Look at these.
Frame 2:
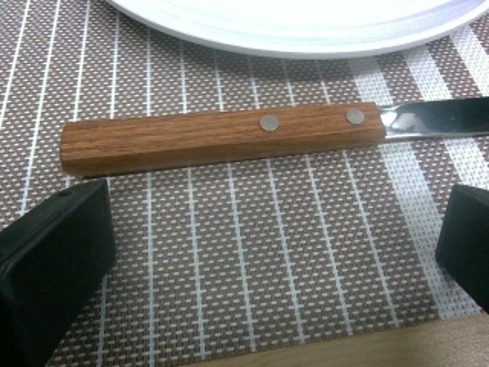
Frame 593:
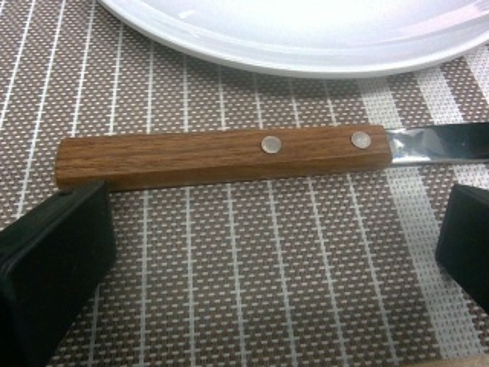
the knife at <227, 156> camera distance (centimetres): 9.5
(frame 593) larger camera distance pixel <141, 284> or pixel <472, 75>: pixel <472, 75>
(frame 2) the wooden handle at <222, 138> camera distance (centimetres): 9.7
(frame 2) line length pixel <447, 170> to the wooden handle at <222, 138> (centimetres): 7.3
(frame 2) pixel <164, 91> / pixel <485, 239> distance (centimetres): 10.5
